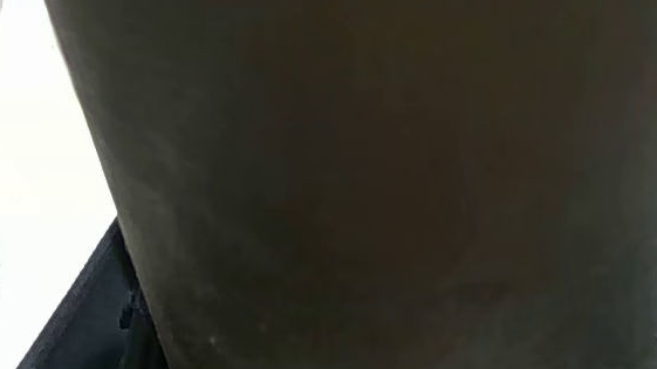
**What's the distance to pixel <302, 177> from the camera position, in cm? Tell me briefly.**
Looking through the camera, pixel <302, 177> is about 6.9 cm away.

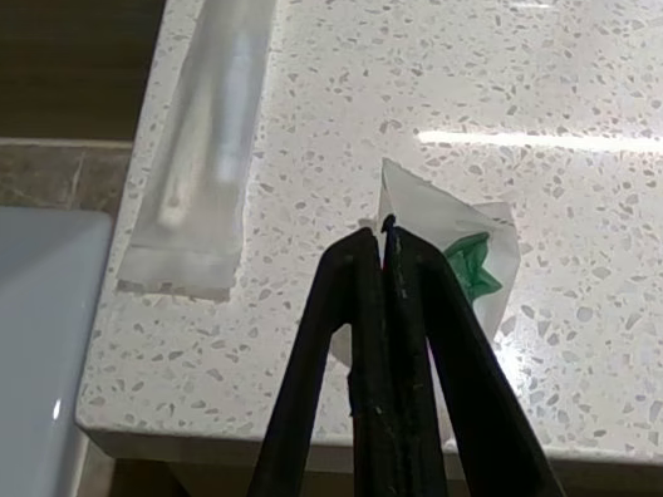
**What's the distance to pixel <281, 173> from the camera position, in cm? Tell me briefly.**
Looking through the camera, pixel <281, 173> is about 31.7 cm away.

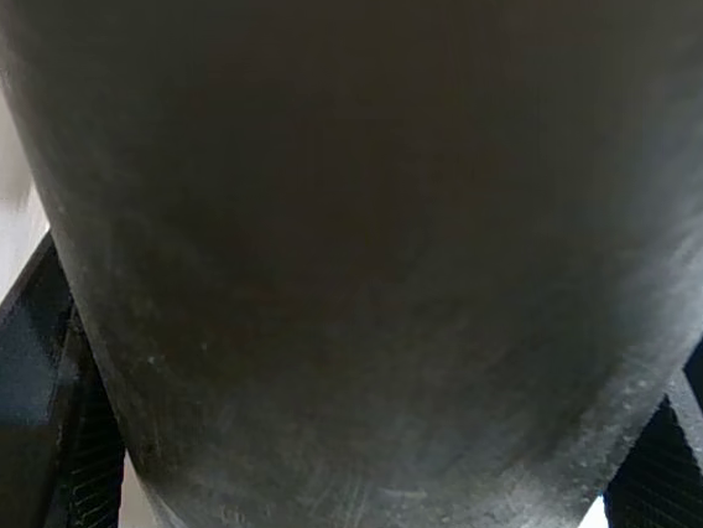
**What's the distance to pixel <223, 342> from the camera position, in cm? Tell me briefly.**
Looking through the camera, pixel <223, 342> is about 8.4 cm away.

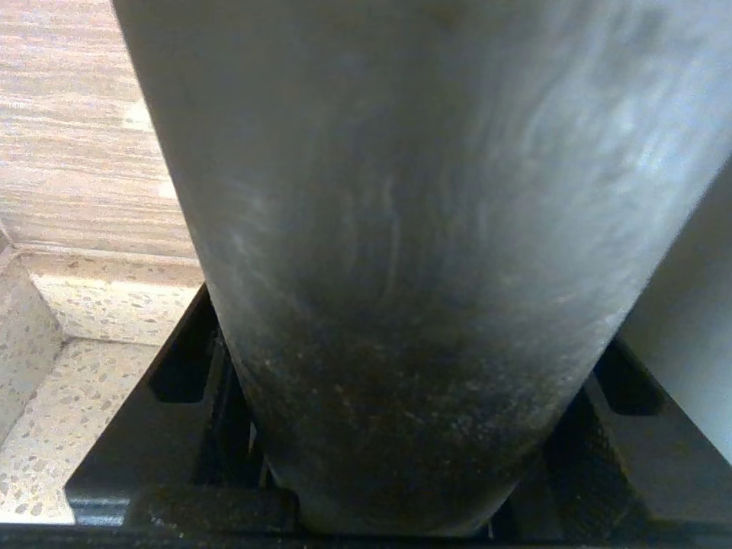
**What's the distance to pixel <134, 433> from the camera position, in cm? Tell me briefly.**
Looking through the camera, pixel <134, 433> is about 7.9 cm away.

